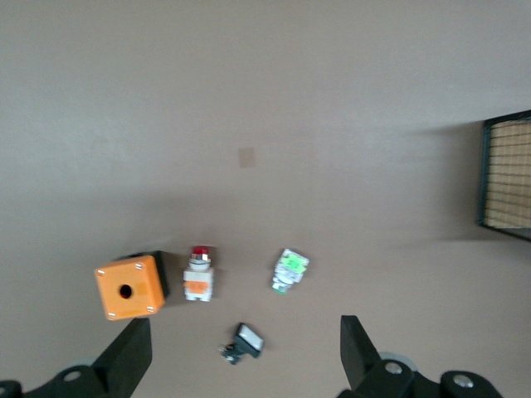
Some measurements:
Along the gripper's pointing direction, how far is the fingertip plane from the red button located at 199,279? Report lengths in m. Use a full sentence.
Counting only the direction the gripper points, the red button located at 199,279 is ahead of the jaw tips by 0.310 m.
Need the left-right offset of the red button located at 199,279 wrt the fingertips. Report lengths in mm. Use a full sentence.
The lateral move that lines the hand up with the red button located at 199,279 is 93 mm left.
